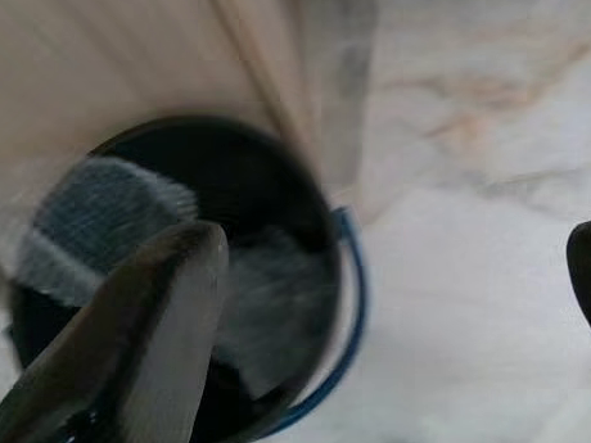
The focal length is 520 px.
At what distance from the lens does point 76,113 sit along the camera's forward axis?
1.585 feet

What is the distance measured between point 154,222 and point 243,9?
0.230 meters

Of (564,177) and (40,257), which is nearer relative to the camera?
(40,257)

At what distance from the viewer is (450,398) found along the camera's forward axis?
611 mm

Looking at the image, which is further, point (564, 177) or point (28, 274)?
point (564, 177)

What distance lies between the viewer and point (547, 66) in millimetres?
688

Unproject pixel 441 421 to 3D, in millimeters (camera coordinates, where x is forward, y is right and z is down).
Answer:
(609, 169, 233)

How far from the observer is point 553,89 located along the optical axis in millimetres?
674

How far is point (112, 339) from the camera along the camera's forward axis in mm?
65

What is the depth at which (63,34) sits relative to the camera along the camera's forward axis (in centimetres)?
37.9

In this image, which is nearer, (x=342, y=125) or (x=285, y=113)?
(x=285, y=113)

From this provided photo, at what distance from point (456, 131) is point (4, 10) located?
1.718 feet

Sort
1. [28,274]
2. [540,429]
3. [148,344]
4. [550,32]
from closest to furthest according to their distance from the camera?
[148,344] → [28,274] → [540,429] → [550,32]

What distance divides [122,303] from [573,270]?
8.0cm

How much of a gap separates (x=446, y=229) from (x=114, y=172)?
0.397 metres

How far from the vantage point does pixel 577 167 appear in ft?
2.096

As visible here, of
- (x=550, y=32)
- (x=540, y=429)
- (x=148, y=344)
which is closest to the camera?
(x=148, y=344)

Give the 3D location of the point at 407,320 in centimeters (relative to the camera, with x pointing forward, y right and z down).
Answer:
(63.6, 13.7, 12.0)

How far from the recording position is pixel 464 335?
622 millimetres

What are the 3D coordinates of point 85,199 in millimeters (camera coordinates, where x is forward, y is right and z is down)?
(463, -183, -20)

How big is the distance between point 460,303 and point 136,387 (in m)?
0.612

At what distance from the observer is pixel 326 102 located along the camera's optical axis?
729 mm

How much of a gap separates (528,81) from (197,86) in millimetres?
470
